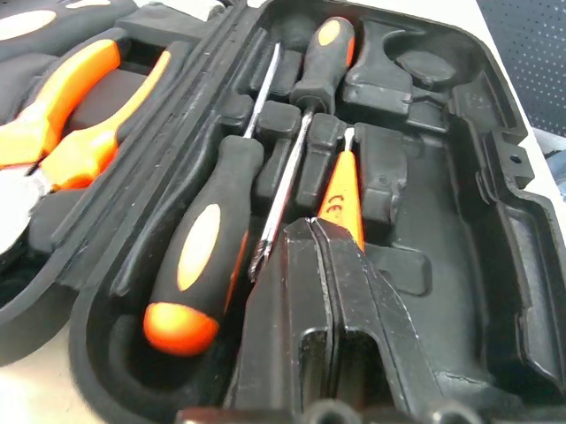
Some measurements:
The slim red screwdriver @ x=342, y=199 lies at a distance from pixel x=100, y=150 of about 9.0 cm.
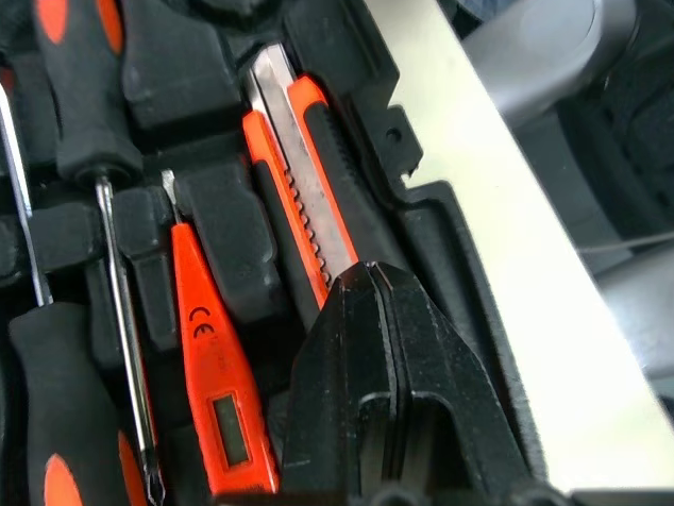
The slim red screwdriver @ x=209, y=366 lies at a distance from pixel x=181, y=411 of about 1.9 cm.
